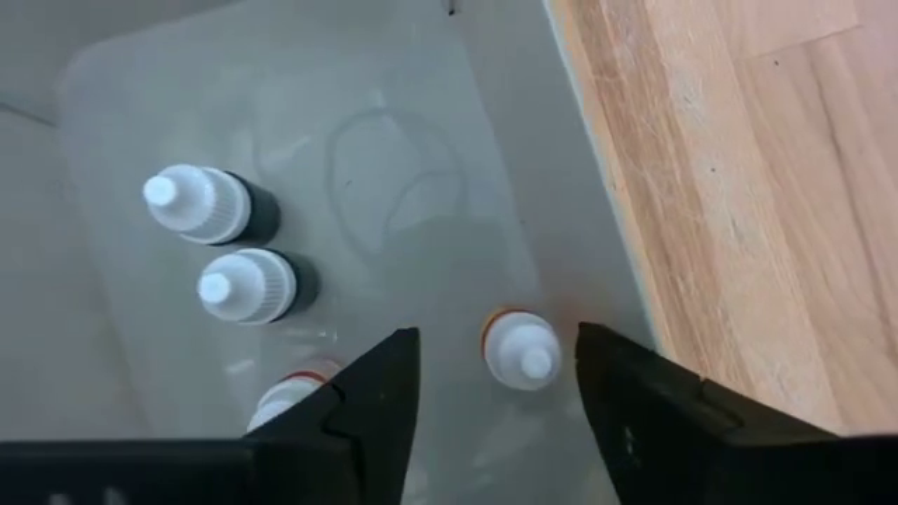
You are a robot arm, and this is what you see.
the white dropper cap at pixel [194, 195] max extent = 2.3 centimetres.
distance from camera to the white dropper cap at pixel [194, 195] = 9.5 centimetres.
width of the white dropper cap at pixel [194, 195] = 1.6 centimetres.
